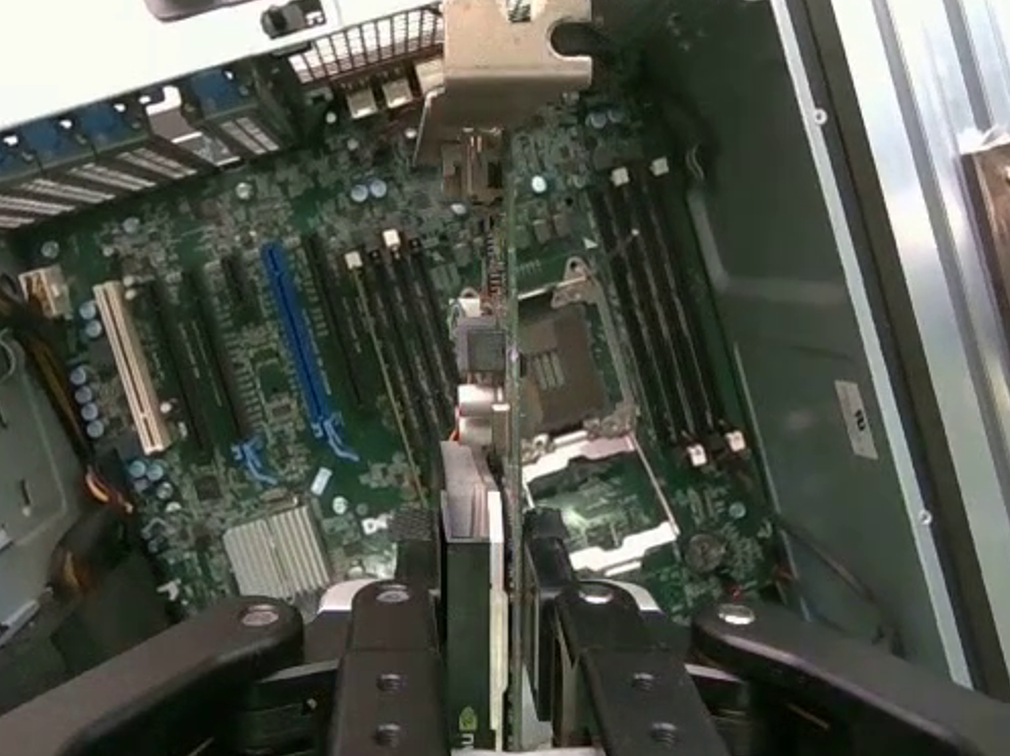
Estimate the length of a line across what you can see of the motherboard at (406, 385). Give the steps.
Physical span ≈ 30.9 cm
Edges: (117, 456), (714, 311)
Apparent span = √((714 − 117)² + (456 − 311)²) = 614 px
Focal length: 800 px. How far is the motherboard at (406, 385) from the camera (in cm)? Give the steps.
Depth = focal length × physical span ÷ apparent span = 800 × 30.9 ÷ 614 = 40.3 cm
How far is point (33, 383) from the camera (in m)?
0.373
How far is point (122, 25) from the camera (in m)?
0.412
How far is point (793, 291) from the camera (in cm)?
32.4
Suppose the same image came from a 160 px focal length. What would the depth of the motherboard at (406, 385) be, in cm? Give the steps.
Depth = focal length × physical span ÷ apparent span = 160 × 30.9 ÷ 614 = 8.1 cm
